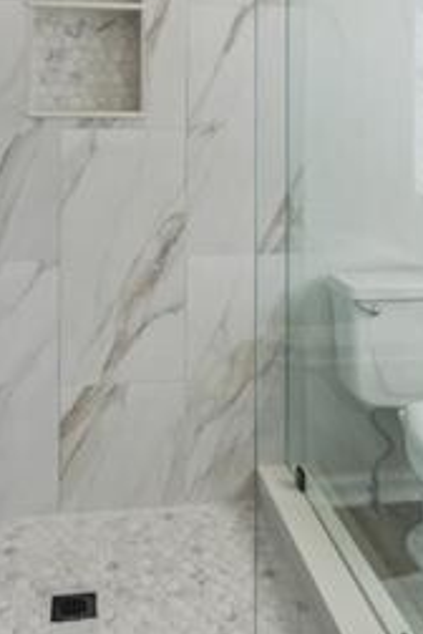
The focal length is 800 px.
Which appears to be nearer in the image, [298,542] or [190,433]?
[298,542]

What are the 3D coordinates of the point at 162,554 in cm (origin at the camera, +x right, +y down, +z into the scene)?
(-13, 62, 226)

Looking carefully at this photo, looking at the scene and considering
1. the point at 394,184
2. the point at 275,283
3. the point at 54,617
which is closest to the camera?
the point at 394,184

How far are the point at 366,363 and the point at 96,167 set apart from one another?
3.31ft

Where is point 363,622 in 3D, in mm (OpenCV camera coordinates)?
(295, 581, 1677)

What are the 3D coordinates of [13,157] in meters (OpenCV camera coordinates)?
(-0.56, -0.46, 2.21)

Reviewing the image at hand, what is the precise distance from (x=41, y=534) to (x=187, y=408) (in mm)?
535

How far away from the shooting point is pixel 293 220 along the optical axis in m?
2.05

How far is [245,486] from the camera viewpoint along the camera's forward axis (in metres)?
2.55

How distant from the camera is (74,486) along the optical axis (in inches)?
96.1

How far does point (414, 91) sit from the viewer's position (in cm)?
141

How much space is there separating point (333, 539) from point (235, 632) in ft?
0.98

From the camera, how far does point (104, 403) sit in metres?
2.41

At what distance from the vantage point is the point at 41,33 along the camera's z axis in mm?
2211

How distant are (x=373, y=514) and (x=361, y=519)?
3.3 inches

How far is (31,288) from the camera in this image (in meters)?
2.30

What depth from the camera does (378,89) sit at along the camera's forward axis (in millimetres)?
1531

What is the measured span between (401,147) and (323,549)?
0.98m

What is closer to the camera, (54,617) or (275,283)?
(54,617)

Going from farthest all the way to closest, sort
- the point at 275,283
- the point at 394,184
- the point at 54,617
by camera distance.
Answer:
the point at 275,283, the point at 54,617, the point at 394,184

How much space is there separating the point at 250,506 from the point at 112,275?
815 millimetres

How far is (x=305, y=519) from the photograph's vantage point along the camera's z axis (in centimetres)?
210

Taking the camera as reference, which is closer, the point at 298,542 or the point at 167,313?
the point at 298,542
